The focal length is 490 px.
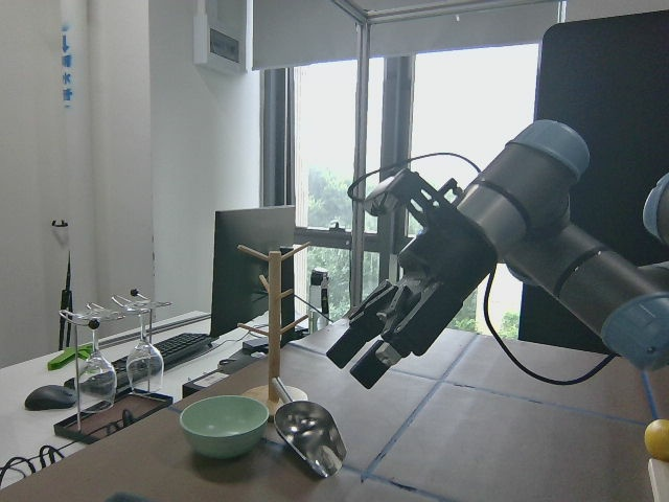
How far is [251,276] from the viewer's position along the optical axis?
4.419 ft

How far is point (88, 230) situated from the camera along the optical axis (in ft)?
8.548

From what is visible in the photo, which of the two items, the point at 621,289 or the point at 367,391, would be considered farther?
the point at 367,391

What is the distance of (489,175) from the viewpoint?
0.486 metres

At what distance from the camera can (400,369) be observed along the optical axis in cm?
112.9

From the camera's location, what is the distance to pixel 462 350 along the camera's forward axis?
1.286 meters

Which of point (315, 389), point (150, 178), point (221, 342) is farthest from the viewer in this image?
point (150, 178)

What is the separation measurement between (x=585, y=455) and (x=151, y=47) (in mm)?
2484

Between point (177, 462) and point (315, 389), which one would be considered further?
point (315, 389)

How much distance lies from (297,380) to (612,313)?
698 mm

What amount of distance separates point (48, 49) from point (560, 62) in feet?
8.146

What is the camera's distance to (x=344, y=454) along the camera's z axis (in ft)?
2.462

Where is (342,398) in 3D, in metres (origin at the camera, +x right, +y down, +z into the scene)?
(0.014, 0.287, 0.961)

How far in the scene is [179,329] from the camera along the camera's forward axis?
1.695m

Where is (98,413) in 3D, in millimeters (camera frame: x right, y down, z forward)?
(-498, 337, 1023)

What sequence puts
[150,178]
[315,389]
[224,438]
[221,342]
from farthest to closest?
1. [150,178]
2. [221,342]
3. [315,389]
4. [224,438]

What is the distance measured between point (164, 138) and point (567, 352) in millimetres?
2124

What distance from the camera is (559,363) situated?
121.1cm

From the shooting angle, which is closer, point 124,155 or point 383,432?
point 383,432

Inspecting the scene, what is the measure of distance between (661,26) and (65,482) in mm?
2599

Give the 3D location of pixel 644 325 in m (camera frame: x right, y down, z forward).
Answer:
(0.294, 0.068, 0.461)

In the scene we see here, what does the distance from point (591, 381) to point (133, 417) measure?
978 millimetres

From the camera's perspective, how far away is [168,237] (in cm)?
261.2
